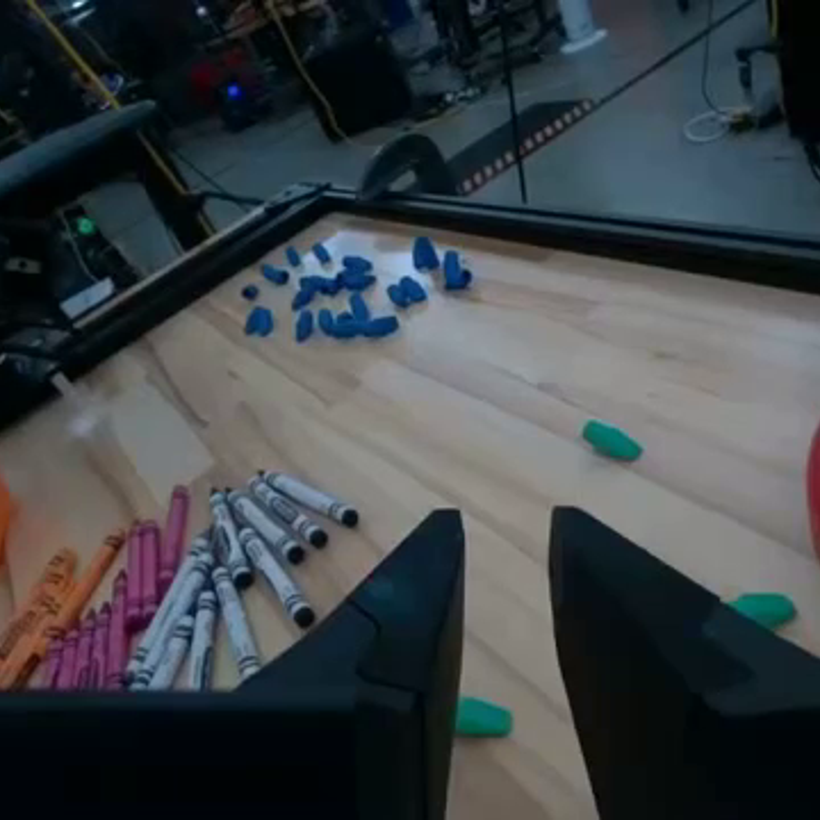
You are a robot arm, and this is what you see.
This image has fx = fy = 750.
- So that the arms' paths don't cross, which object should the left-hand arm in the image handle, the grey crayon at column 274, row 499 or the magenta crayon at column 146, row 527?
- the magenta crayon
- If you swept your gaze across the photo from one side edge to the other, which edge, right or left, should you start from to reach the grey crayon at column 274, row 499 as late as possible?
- right
